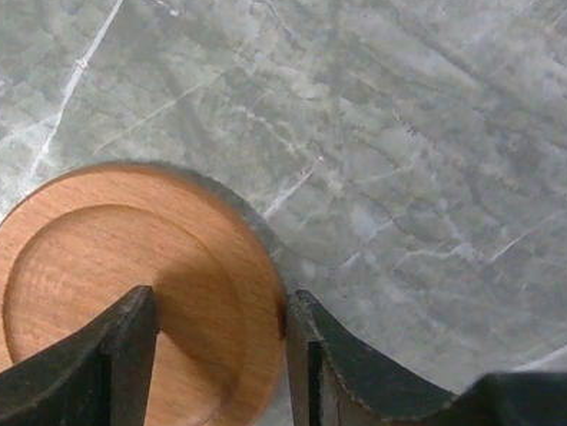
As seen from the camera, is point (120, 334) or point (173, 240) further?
point (173, 240)

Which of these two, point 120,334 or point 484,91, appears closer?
point 120,334

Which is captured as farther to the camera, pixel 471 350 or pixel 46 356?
pixel 471 350

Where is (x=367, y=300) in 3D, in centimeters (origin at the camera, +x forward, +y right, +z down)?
(15.3, 2.2, 2.4)

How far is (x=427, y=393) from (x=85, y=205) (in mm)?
104

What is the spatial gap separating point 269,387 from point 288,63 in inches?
3.37

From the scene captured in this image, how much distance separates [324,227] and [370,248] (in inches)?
0.52

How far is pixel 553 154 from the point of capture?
14.4 cm

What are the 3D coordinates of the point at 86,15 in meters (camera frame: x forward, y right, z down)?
(0.147, -0.052, -0.052)

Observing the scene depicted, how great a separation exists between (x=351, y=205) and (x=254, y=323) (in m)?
0.040

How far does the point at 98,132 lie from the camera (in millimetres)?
151

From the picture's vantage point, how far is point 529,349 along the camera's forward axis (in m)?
0.152

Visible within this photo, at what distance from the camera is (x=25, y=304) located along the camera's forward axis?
15.5 centimetres

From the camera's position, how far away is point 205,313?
0.496 feet

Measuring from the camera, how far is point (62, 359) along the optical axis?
0.092 metres

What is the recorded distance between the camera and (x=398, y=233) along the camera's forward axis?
15.0 cm

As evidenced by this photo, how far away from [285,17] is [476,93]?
5.1 cm

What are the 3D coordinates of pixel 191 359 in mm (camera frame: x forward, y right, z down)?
(153, -26, 40)

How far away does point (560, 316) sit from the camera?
150 millimetres

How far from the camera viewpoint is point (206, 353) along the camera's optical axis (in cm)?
15.3

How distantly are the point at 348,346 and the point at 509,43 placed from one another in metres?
0.087
